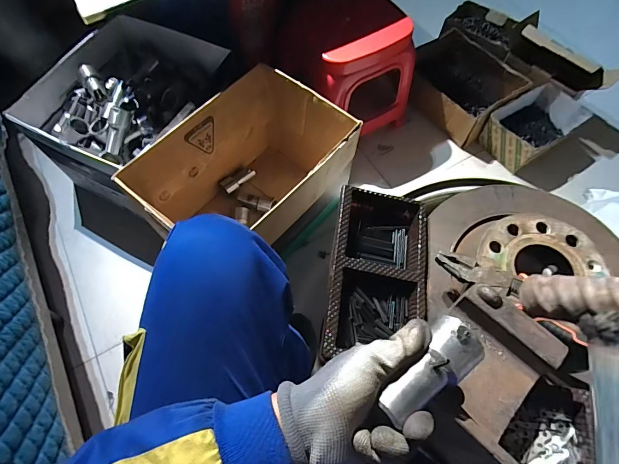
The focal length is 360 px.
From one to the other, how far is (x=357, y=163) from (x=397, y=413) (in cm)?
73.2

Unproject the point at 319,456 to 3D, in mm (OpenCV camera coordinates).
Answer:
(6, 160, 255)

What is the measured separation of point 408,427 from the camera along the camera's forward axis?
260mm

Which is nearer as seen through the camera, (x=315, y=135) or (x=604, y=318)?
(x=604, y=318)

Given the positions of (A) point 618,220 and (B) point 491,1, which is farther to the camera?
(B) point 491,1

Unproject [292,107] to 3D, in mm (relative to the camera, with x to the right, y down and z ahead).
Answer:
(-38, -256, 733)

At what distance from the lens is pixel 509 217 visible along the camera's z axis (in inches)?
18.06

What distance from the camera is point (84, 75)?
69.5 centimetres

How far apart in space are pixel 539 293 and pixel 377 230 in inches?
11.94

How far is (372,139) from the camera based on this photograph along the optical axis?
3.101 ft

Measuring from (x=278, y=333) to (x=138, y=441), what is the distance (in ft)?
0.50

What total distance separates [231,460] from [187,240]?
0.634ft

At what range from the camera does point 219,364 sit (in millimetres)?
324

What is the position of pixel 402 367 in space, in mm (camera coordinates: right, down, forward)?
(70, 103, 278)

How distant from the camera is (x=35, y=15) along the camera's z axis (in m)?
0.77

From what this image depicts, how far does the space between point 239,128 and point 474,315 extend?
0.56m

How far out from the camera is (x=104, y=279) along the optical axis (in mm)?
797

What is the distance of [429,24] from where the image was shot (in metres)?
1.10

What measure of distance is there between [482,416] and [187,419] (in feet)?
0.89

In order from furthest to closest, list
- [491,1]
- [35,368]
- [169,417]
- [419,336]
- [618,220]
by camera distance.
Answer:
[491,1]
[618,220]
[35,368]
[419,336]
[169,417]

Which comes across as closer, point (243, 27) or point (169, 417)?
point (169, 417)

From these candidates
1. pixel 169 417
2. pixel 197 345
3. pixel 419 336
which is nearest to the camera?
pixel 169 417

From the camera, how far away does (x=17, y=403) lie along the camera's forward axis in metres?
0.44
